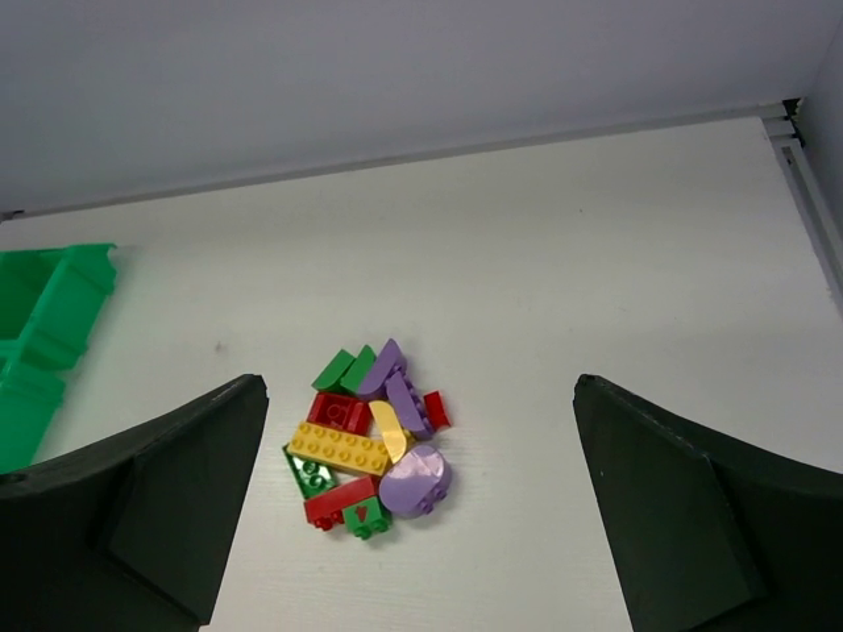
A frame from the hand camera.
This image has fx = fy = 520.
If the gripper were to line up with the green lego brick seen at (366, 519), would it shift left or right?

Confirmed: left.

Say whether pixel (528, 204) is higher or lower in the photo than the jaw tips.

In the photo, pixel (528, 204) appears higher than the jaw tips.

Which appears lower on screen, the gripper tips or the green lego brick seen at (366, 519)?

The green lego brick seen at (366, 519) is lower in the picture.

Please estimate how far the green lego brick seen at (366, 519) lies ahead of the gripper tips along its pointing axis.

2.7 inches forward.

